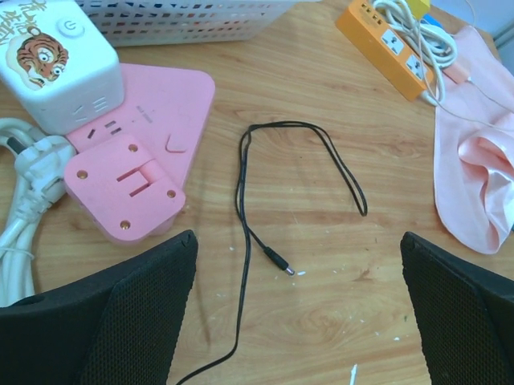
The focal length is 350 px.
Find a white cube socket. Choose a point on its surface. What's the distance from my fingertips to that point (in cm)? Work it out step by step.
Where the fingertips would meet: at (296, 239), depth ≈ 14.9 cm
White cube socket: at (38, 40), depth ≈ 18.6 cm
Ahead = object depth - fingertip depth = 18.6 - 14.9 = 3.7 cm
Right of the fingertips ≈ -14.1 cm
Down from the fingertips ≈ -10.3 cm
Distance = √(ahead² + right² + down²) = √(3.7² + (-14.1)² + (-10.3)²) = 17.8 cm
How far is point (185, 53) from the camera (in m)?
0.340
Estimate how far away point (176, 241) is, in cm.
13.0
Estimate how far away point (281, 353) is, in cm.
28.7
